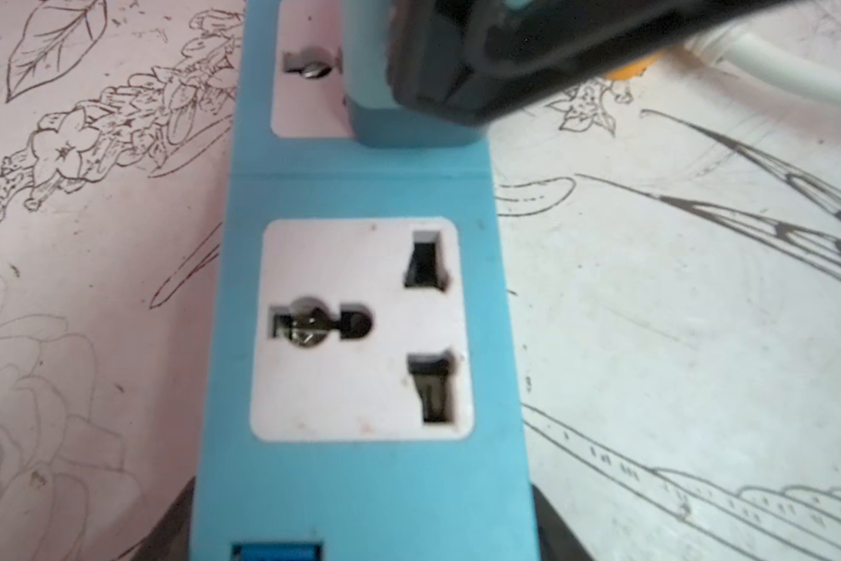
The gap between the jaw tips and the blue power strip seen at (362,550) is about 1 inch.
